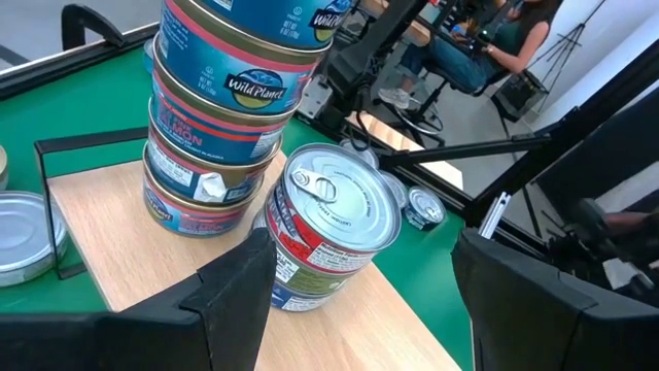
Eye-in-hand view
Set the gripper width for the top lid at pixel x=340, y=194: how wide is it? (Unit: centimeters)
8.2 centimeters.
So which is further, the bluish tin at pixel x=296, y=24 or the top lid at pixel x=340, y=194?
The top lid.
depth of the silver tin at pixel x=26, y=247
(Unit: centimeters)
29.5 centimeters.
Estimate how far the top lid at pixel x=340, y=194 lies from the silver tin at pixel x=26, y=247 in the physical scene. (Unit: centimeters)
29.6 centimeters.
